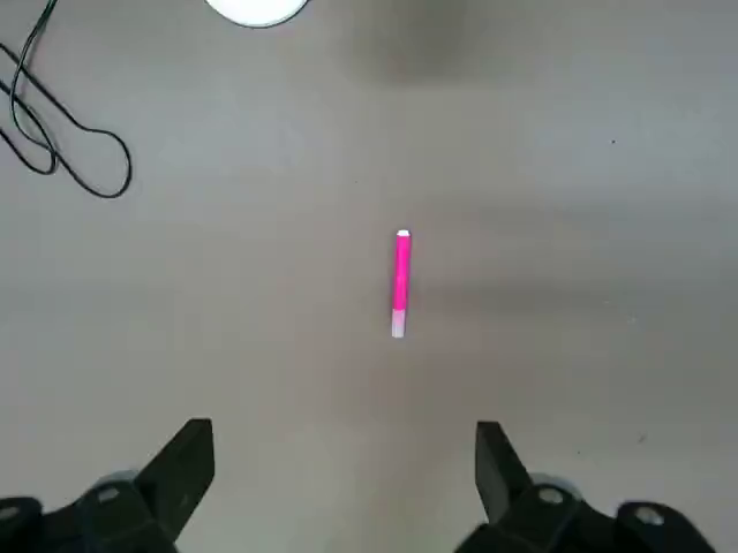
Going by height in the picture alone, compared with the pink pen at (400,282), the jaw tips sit lower.
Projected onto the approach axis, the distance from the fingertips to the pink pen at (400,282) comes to 39 centimetres.
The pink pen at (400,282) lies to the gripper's right.
